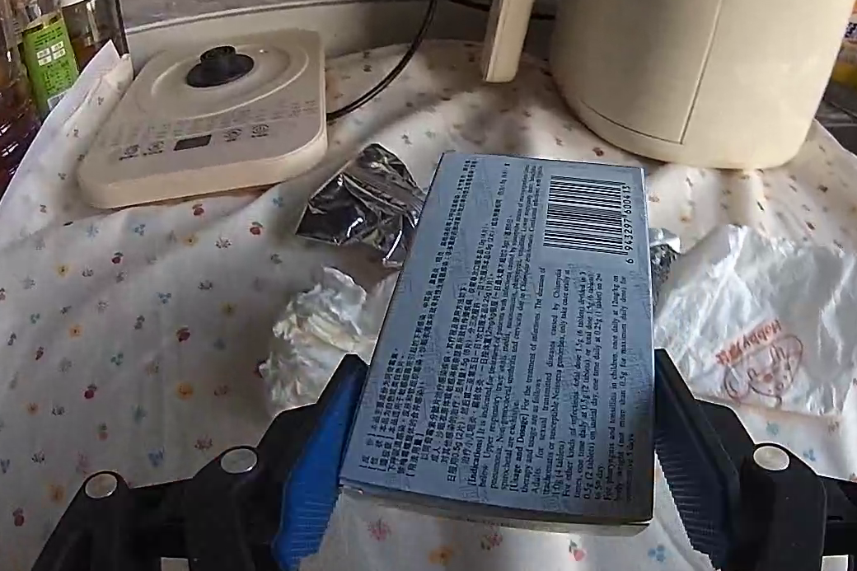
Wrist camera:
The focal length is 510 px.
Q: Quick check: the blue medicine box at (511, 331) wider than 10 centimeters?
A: No
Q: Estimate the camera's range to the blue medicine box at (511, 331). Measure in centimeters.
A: 11.1 centimeters from the camera.
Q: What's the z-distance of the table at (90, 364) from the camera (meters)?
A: The depth is 0.171 meters.
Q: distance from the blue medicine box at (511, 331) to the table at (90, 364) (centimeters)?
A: Roughly 20.5 centimeters in a straight line.
